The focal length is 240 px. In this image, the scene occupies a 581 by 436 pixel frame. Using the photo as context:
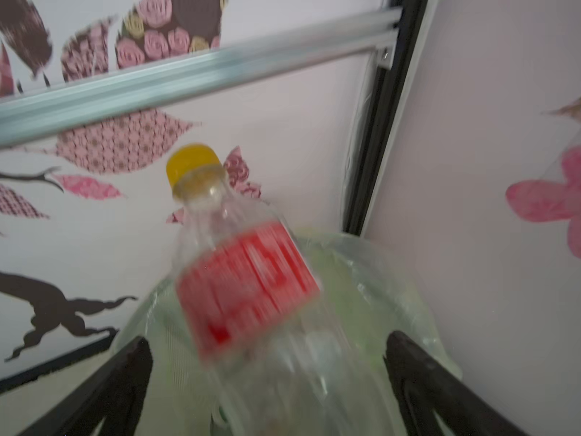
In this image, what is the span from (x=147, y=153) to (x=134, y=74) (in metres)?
0.107

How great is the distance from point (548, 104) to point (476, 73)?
72mm

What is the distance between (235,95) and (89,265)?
362 millimetres

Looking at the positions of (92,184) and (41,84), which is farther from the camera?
(92,184)

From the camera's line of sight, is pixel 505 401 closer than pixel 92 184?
No

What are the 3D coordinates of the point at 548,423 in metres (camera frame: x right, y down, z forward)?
(0.310, 0.232, 0.342)

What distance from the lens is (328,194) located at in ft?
1.754

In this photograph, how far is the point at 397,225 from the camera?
478mm

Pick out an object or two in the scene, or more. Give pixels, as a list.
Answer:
- red-labelled bottle (249, 287)

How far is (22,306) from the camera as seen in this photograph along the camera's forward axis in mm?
379

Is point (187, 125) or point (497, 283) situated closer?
point (187, 125)

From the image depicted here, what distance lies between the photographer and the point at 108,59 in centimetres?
22.5

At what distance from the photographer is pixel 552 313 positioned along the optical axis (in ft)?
0.958

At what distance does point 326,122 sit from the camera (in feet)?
1.327

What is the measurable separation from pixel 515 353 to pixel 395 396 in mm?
361

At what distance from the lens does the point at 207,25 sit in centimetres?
24.3

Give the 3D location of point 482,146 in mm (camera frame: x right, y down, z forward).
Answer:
(215, -77, 297)

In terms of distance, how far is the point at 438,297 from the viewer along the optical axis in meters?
0.442
